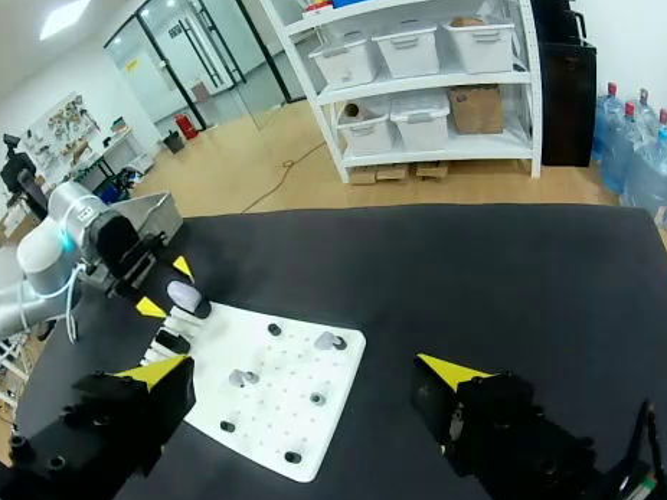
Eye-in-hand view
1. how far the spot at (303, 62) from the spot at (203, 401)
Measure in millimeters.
Around 1519 mm.
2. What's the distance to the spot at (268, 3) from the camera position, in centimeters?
Around 107.5 cm.
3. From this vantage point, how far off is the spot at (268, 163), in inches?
Around 96.1 in.
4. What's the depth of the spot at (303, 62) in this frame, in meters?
Around 1.321 m.
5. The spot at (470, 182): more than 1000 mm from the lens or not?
Yep.
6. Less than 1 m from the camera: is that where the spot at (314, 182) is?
Nope.
